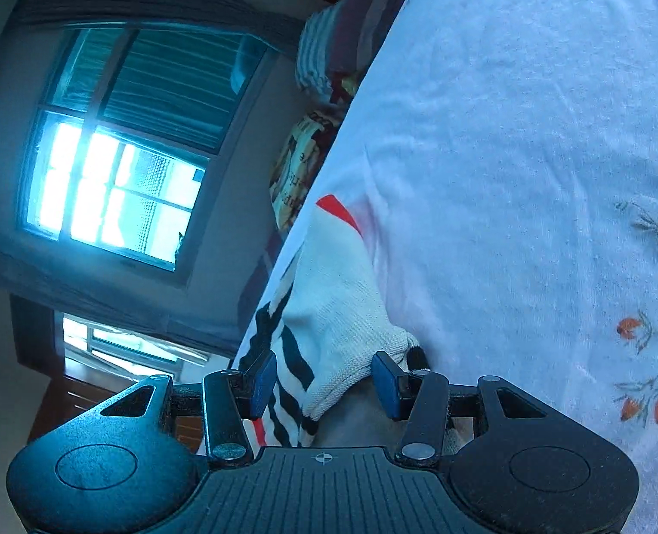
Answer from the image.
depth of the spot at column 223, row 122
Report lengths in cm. 171.6 cm
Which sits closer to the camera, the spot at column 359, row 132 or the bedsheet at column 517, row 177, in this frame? the bedsheet at column 517, row 177
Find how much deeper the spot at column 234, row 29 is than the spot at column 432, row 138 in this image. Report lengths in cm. 110.9 cm
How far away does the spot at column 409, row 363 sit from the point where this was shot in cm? 15.6 cm
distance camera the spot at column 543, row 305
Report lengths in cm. 11.6 cm
